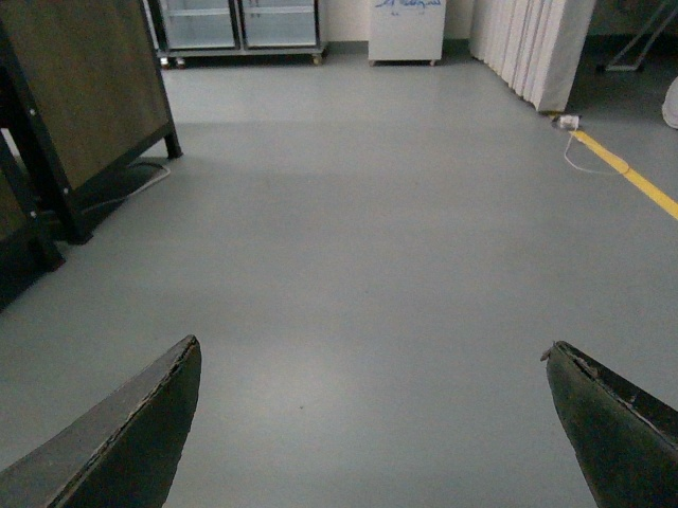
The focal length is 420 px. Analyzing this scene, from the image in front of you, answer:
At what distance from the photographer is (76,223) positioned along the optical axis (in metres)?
1.159

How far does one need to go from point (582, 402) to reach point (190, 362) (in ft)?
0.271

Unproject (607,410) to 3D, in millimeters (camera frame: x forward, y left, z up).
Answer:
(79, -51, -29)

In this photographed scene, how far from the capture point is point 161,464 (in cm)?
8.1

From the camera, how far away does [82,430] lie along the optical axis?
68 mm

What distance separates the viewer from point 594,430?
0.083 metres

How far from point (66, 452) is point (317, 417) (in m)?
0.675

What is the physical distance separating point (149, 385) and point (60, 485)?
0.071 feet

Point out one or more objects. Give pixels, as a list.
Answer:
- stand [75, 96]
- white cabinet [409, 31]

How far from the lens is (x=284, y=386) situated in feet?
2.456

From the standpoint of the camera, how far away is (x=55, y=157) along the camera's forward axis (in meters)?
1.082

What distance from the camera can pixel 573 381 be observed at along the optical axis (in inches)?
3.49

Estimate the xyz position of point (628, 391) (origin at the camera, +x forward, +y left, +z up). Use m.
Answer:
(0.078, -0.054, -0.025)

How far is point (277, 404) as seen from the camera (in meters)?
0.718
